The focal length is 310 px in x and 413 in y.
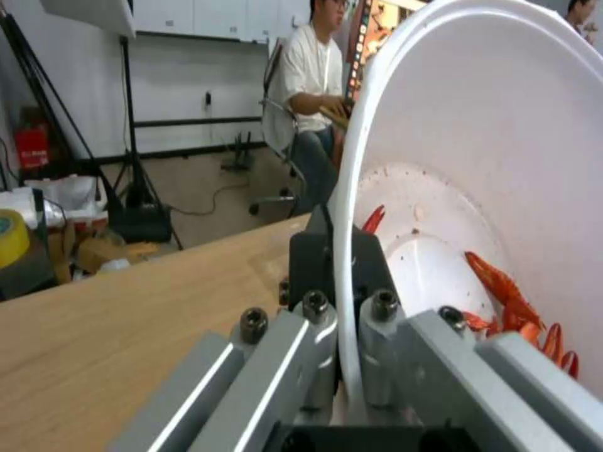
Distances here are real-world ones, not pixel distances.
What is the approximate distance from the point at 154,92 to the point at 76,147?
0.670 m

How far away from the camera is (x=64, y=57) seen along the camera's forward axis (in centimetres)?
214.5

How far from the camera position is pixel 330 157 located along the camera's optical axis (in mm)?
2001

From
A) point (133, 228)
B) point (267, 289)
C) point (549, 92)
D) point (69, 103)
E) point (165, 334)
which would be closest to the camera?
point (549, 92)

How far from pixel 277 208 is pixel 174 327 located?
211.8 centimetres

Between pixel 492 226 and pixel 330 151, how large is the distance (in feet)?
6.078

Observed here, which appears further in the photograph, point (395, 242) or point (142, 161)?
point (142, 161)

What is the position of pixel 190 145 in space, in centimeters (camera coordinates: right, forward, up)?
(-105.3, 291.2, 59.1)

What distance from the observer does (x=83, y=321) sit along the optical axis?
46.9cm

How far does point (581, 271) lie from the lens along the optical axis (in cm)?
19.5

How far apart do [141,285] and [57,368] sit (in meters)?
0.155

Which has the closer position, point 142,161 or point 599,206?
point 599,206

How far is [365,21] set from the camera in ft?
4.060

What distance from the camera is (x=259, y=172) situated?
302.8 centimetres

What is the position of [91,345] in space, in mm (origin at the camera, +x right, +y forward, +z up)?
(-306, 443, -130)

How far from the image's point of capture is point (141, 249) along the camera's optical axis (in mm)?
1778

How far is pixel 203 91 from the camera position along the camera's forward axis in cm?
282.4

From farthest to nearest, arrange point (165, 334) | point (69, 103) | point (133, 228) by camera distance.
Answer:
point (69, 103)
point (133, 228)
point (165, 334)

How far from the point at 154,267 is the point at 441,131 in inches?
21.30

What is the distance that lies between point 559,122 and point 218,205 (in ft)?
7.999

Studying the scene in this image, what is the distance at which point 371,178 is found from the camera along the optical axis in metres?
0.204

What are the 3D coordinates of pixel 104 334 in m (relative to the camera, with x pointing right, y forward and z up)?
(-0.297, 0.460, -0.122)

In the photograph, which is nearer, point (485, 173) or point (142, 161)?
point (485, 173)
